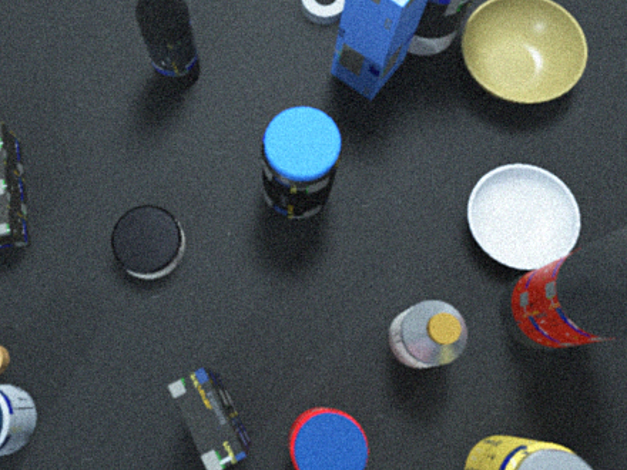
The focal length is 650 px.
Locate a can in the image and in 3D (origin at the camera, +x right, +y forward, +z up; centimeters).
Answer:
(147,241), at (-19.7, 74.9, -0.7)

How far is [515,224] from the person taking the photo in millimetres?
817

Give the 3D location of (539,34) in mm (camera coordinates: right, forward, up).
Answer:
(287, 869, 259)

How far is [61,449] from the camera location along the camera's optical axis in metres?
0.721

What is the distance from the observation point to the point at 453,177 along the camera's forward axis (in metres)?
0.830

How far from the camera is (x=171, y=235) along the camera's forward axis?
2.469ft

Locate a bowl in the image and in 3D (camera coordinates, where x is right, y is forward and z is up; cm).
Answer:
[523, 49], at (26.9, 87.5, 24.3)

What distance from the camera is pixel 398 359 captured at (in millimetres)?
763

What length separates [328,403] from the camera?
75.5 cm

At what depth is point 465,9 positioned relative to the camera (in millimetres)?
786

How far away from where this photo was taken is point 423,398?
76.4cm
